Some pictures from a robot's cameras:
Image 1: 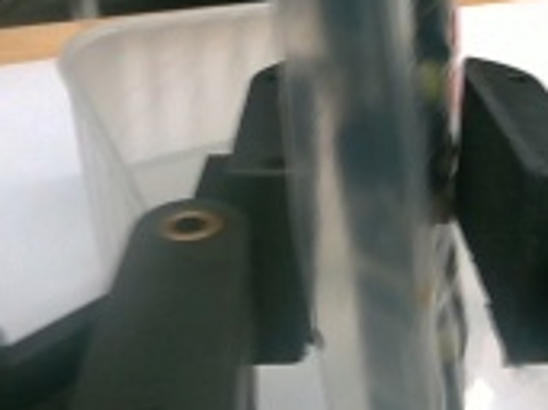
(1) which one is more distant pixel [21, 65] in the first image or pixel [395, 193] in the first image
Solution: Pixel [21, 65] in the first image
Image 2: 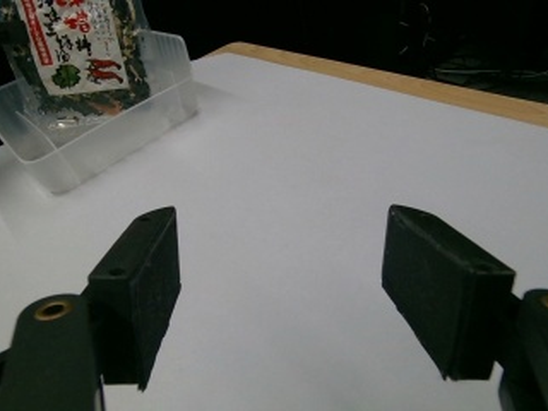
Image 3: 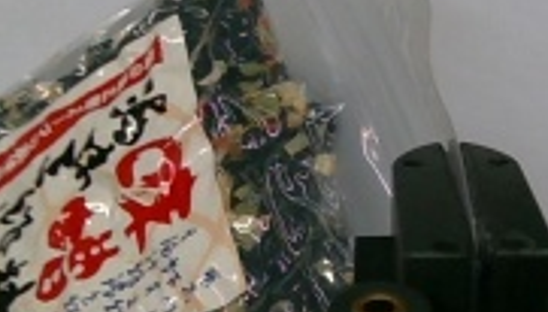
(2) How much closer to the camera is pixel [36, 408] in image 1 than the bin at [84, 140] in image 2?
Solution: 0.321 m
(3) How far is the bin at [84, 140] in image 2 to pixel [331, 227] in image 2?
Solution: 0.278 m
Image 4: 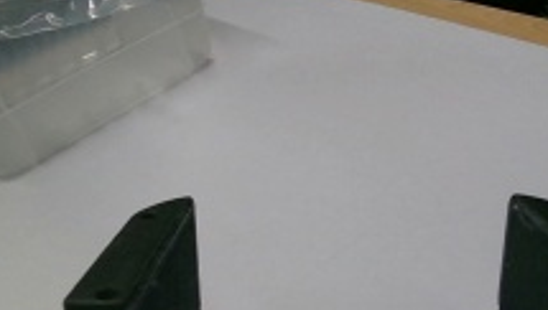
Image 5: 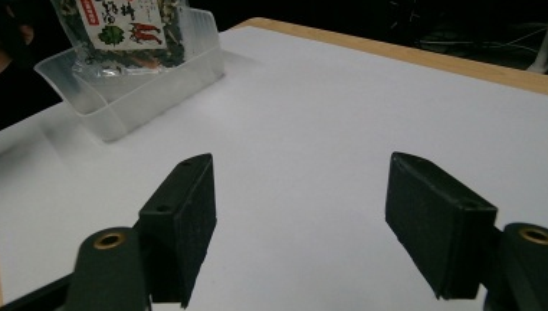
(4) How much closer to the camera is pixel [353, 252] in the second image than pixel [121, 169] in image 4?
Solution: 0.127 m
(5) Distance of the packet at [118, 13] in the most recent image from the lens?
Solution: 0.391 m
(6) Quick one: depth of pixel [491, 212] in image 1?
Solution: 0.085 m
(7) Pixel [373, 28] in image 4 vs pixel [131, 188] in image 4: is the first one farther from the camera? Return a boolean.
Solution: True
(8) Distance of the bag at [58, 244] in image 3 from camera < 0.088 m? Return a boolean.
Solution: False
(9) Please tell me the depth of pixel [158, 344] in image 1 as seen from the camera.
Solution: 0.060 m
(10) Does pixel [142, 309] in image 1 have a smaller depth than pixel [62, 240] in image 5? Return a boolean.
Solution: True
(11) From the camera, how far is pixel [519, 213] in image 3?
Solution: 0.082 m
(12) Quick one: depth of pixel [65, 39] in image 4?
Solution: 0.472 m
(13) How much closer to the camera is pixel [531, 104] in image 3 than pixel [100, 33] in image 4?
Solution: 0.286 m
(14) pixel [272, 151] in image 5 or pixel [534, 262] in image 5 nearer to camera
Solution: Pixel [534, 262] in image 5
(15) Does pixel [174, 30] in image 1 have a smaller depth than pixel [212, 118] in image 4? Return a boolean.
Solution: True
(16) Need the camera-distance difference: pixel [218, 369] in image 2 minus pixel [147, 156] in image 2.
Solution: -0.198 m
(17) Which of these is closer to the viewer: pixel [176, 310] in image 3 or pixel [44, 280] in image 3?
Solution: Pixel [176, 310] in image 3
